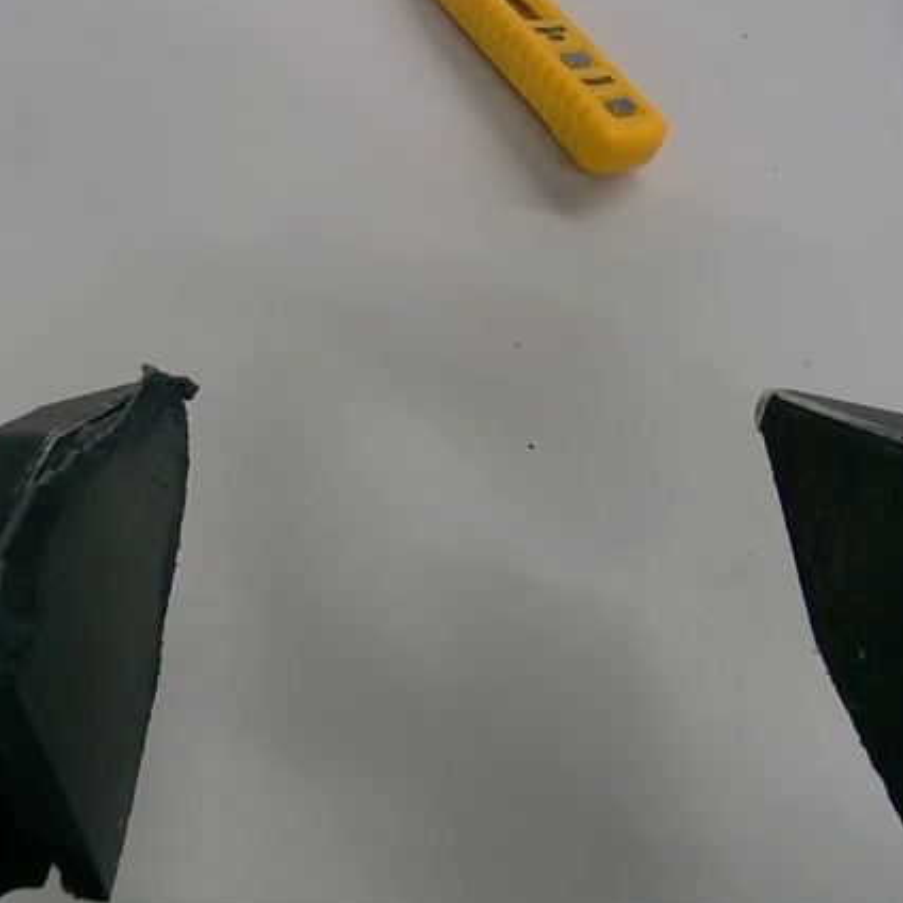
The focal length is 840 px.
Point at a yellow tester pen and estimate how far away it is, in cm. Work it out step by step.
Location: (537, 45)
Endpoints: (500, 74), (563, 14)
Apparent span = √((563 - 500)² + (74 - 14)²) = 87 px
Actual span ≈ 1.8 cm
Depth = focal length · actual span / apparent span = 840 · 1.8 / 87 = 17.4 cm
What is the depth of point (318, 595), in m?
0.128
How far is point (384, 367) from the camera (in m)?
0.149
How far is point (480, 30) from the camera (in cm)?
18.2
